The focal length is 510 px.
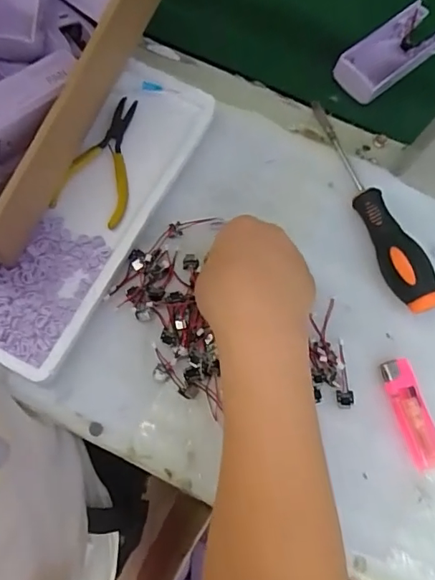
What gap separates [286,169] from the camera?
0.450m

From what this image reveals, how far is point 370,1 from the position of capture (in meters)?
0.535

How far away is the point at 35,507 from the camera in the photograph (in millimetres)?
290

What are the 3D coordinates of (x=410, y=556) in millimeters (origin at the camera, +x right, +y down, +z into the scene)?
(133, 187, 366)

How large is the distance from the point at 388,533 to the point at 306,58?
19.15 inches

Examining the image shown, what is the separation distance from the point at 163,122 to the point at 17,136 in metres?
0.138

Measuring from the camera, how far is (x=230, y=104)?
1.520 ft

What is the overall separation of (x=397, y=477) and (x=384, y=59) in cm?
37.9

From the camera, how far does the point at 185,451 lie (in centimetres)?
36.6

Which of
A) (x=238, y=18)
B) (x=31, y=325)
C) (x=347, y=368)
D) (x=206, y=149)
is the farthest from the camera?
(x=238, y=18)

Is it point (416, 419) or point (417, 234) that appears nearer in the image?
point (416, 419)

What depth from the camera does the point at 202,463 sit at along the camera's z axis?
364mm

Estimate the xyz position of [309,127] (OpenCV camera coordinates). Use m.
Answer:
(0.078, -0.142, 0.473)

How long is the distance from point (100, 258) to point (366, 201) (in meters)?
0.217

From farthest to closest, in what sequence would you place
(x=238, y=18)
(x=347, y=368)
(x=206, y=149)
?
(x=238, y=18) > (x=206, y=149) > (x=347, y=368)

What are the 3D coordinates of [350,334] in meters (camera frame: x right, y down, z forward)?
(0.101, 0.036, 0.410)

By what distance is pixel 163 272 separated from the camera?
1.310 ft

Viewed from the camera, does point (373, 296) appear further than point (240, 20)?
No

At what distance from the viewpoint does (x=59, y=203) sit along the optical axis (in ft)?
1.276

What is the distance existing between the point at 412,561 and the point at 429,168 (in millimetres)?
293

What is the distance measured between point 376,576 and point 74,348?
268mm

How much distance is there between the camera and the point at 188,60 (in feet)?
1.550

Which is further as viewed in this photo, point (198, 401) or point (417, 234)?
point (417, 234)
